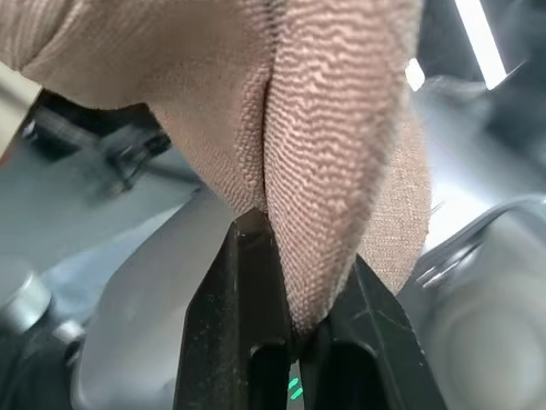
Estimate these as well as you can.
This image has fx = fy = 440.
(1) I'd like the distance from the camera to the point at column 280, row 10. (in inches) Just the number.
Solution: 2.4
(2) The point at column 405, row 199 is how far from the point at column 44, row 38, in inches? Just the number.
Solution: 3.5
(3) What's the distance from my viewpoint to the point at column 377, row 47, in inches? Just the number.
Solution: 2.3
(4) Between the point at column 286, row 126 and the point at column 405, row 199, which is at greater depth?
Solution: point at column 405, row 199
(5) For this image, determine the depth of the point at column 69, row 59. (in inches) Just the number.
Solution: 2.5
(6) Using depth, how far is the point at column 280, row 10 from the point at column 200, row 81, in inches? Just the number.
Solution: 0.8
